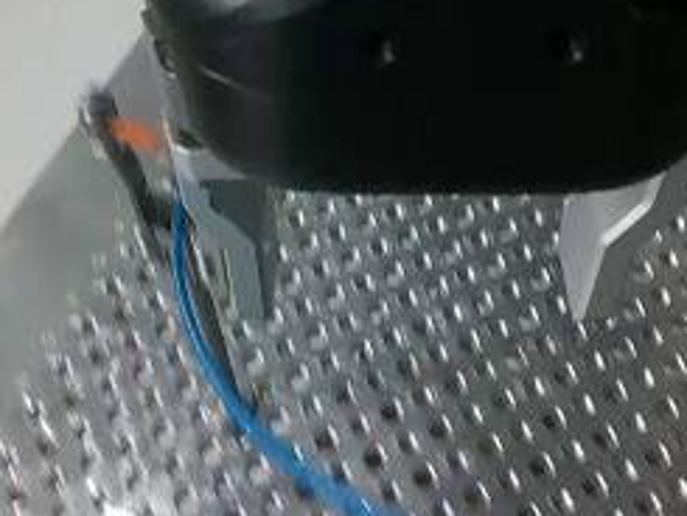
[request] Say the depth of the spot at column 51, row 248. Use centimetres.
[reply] 38.3 cm.
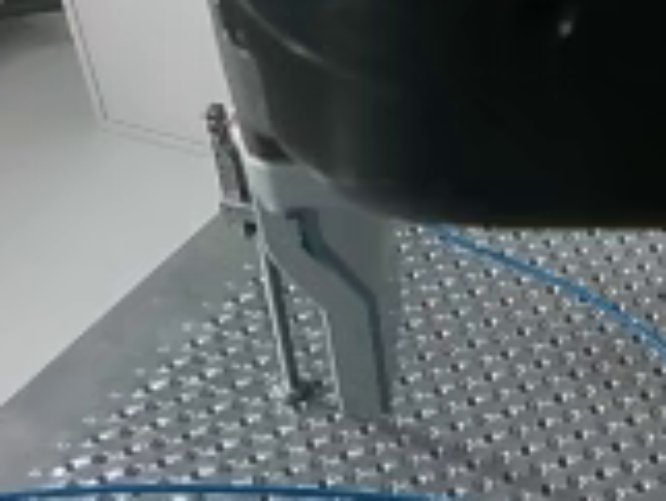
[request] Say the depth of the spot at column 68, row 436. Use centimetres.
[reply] 65.5 cm.
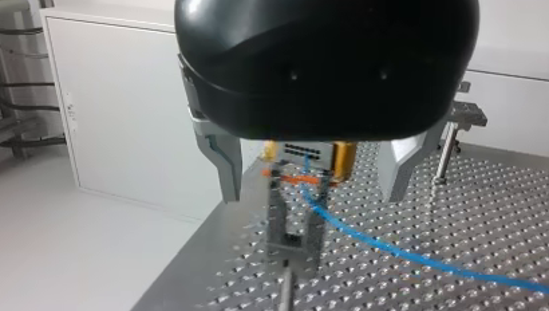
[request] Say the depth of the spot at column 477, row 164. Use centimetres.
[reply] 61.0 cm.
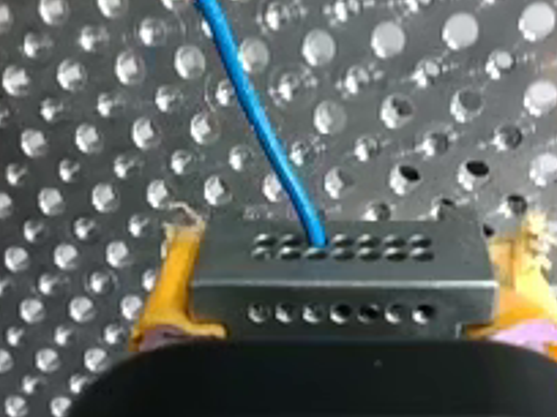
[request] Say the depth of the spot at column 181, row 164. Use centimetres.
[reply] 25.8 cm.
